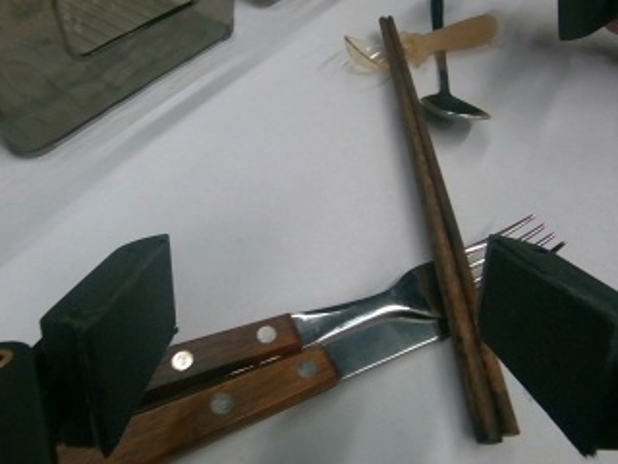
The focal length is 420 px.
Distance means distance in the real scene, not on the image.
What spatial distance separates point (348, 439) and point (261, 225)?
0.280 feet

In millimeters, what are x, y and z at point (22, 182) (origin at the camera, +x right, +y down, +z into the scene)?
(-118, -20, 165)

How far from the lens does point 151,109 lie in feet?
0.668

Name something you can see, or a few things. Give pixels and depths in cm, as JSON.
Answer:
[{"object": "knife", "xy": [255, 362], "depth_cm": 12.9}]

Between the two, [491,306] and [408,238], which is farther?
[408,238]

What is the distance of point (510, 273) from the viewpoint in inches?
3.37

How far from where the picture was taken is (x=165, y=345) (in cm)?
8.7

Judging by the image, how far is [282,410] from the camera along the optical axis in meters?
0.124

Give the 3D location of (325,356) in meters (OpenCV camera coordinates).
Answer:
(0.005, 0.039, 0.133)

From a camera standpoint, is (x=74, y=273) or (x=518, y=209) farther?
(x=518, y=209)

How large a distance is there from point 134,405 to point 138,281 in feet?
0.073

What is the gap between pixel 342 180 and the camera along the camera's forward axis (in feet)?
0.639

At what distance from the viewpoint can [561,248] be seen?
191 millimetres

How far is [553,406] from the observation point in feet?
0.250

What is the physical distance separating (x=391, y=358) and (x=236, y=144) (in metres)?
0.119

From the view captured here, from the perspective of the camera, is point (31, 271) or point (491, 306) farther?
point (31, 271)

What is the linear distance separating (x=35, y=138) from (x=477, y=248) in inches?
7.57

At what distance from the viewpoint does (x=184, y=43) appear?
0.220 metres
